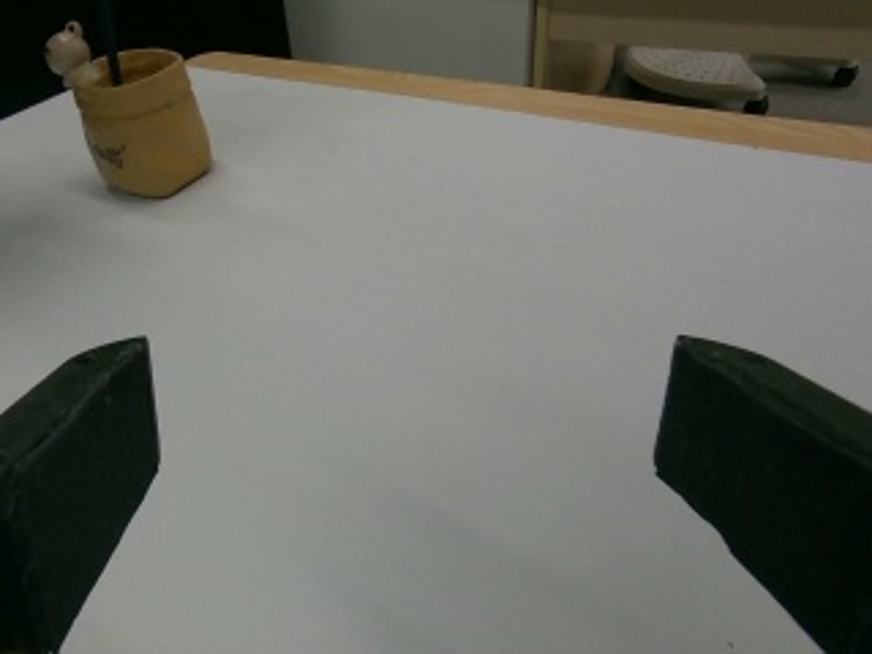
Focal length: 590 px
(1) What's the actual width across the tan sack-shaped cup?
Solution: 7.6 cm
